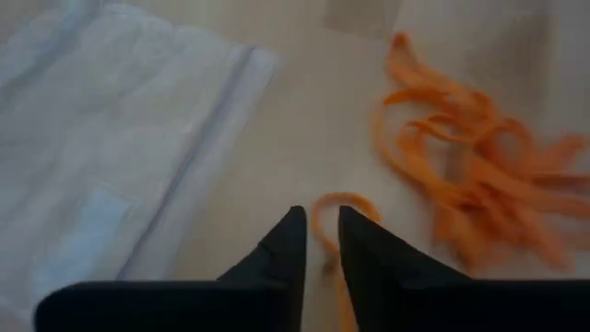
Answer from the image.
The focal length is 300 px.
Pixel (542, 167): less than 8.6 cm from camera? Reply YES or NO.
NO

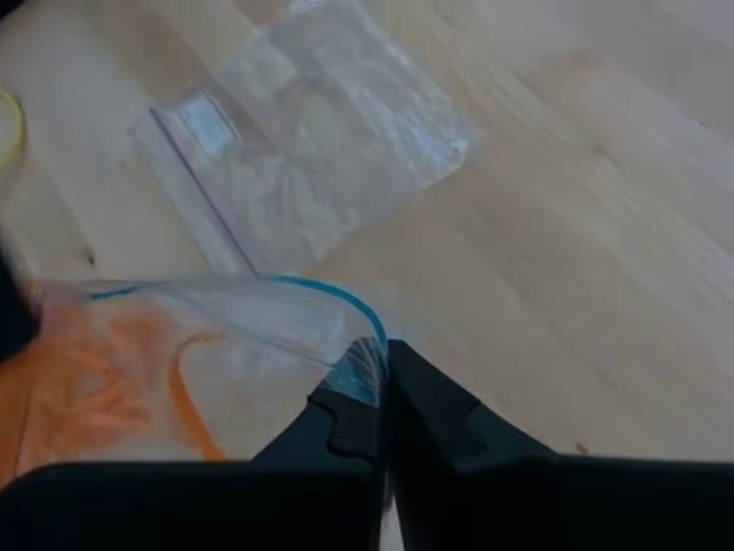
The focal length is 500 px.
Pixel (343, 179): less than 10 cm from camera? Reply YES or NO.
NO

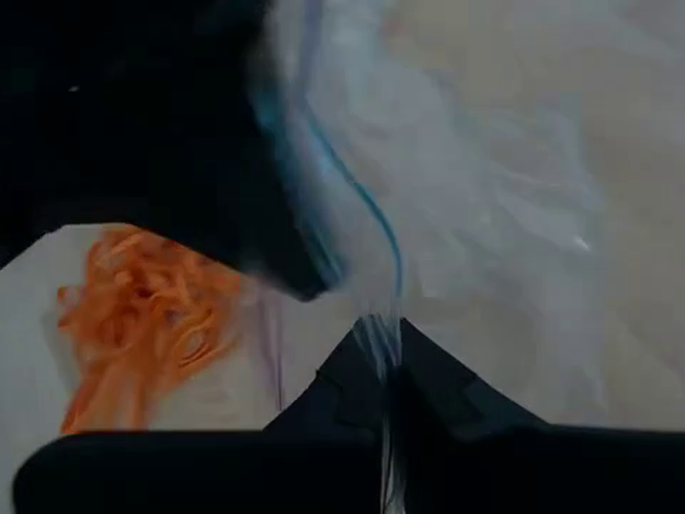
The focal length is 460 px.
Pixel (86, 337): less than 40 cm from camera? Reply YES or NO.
YES

